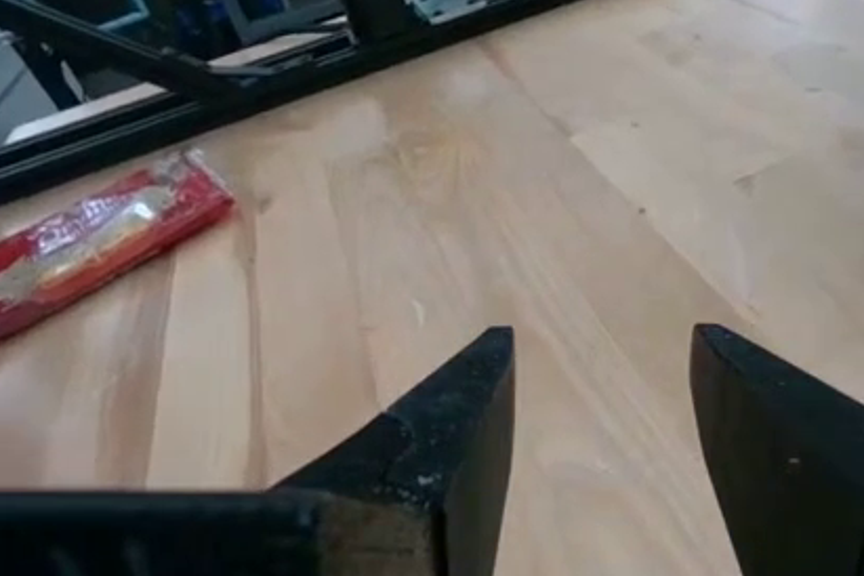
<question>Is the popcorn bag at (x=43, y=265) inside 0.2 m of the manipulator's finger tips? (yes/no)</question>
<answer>no</answer>
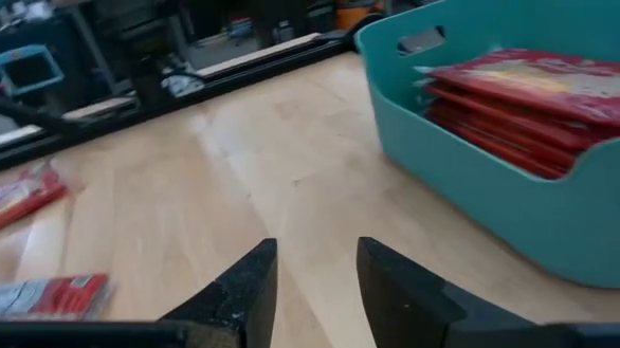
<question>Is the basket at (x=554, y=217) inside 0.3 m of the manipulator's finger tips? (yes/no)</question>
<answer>yes</answer>
